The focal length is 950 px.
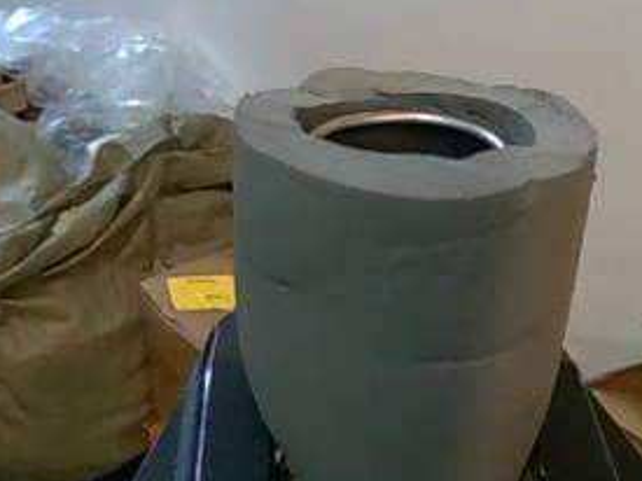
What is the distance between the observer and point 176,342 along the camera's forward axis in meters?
1.078

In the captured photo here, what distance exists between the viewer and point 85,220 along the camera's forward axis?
1.115 meters

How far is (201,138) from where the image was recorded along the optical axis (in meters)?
1.205

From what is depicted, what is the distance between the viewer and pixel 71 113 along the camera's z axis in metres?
1.297

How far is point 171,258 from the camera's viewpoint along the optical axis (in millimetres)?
1175

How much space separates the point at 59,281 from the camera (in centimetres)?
111.8

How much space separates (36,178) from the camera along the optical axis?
1.185 metres
